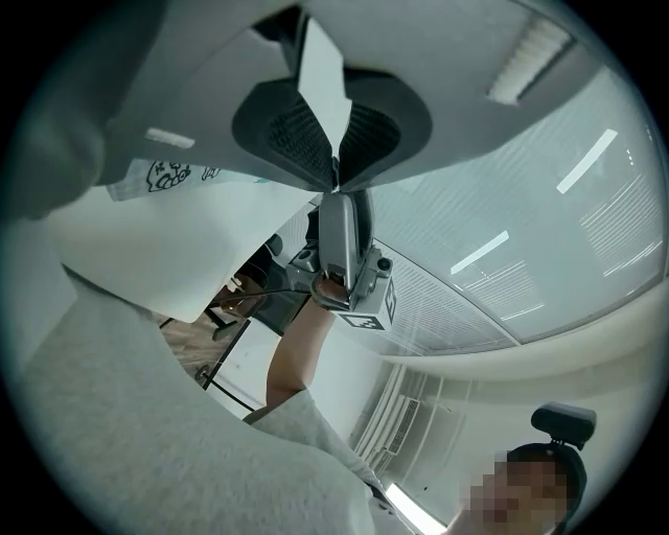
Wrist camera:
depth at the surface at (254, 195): 26.2 cm
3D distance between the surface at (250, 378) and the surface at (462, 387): 336.7 cm
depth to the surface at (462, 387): 156.0 cm
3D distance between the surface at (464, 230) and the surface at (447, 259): 15.2 cm
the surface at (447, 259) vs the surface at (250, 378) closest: the surface at (447, 259)
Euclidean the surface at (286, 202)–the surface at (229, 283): 57.1 cm
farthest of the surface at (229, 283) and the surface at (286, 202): the surface at (229, 283)
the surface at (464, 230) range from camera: 45.1 cm
